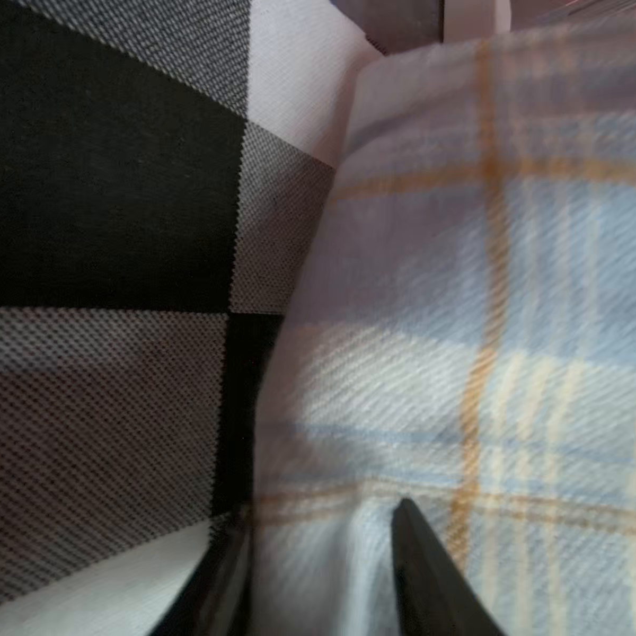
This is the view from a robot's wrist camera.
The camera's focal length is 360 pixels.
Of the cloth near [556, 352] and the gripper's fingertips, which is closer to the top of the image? the cloth near [556, 352]
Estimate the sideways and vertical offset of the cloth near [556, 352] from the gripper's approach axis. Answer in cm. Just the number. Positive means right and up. +6.0, +3.8
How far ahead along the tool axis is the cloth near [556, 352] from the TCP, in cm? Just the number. 1.6
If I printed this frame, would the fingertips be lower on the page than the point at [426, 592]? no
